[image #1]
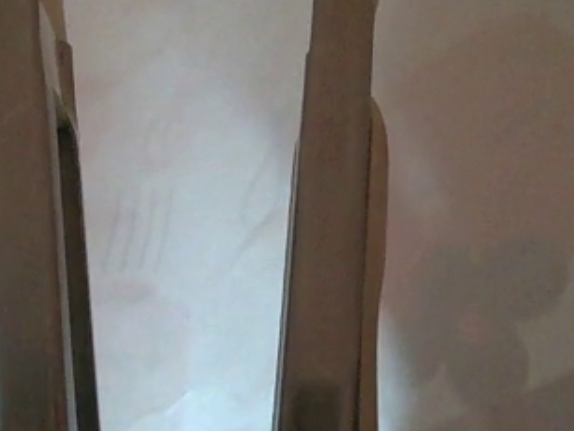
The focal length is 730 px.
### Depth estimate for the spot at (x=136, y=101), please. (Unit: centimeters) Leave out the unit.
23.5

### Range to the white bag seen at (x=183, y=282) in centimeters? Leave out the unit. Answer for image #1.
23.4

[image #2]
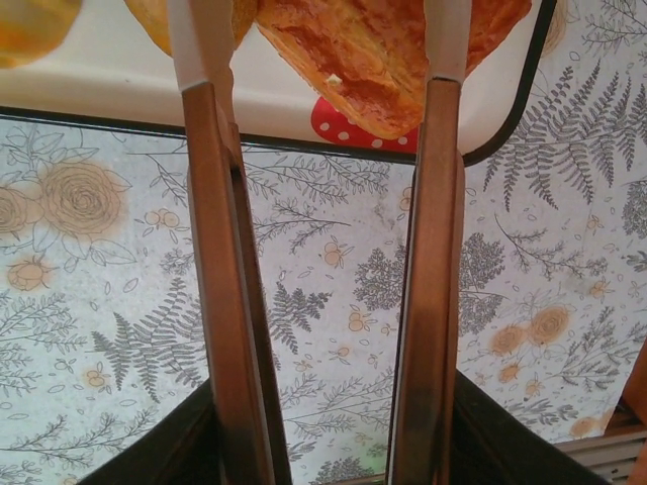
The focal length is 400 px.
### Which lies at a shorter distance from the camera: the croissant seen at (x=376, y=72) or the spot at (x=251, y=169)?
croissant seen at (x=376, y=72)

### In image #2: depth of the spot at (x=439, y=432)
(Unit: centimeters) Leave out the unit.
7.0

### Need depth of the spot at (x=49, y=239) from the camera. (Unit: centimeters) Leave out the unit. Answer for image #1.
7.6

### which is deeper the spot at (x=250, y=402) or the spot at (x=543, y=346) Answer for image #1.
spot at (x=250, y=402)

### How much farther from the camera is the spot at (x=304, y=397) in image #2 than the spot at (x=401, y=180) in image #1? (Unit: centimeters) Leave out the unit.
10.9

